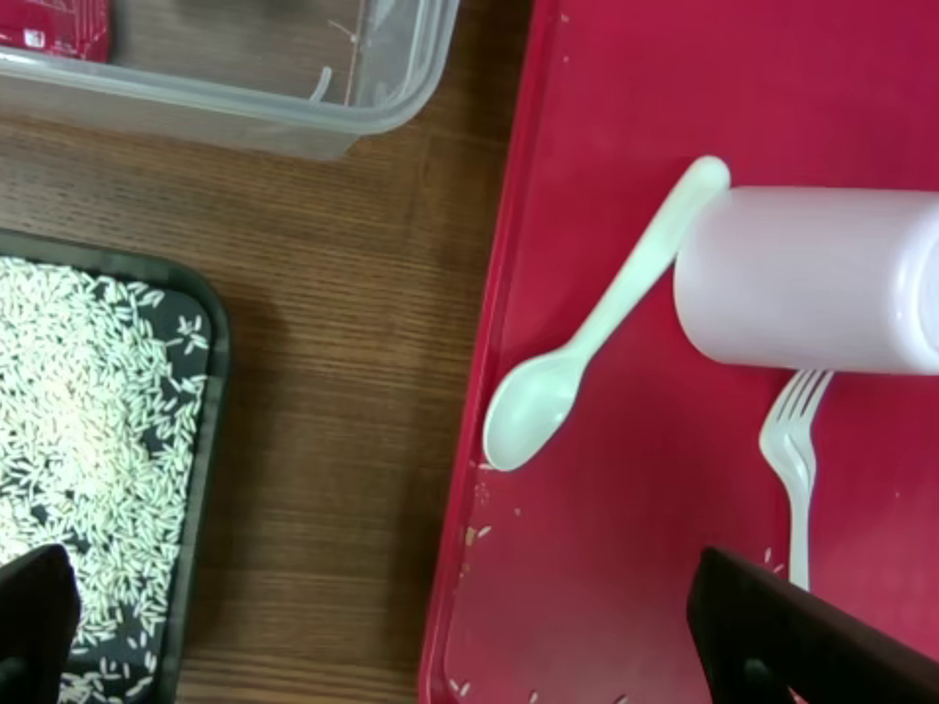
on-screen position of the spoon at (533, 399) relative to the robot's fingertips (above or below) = Above.
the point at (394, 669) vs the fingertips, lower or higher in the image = Lower.
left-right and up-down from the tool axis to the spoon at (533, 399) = Right 6 centimeters, down 6 centimeters.
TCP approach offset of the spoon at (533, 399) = 15 centimeters.
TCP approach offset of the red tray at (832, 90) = 23 centimeters.
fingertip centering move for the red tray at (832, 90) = Right 20 centimeters, up 5 centimeters.
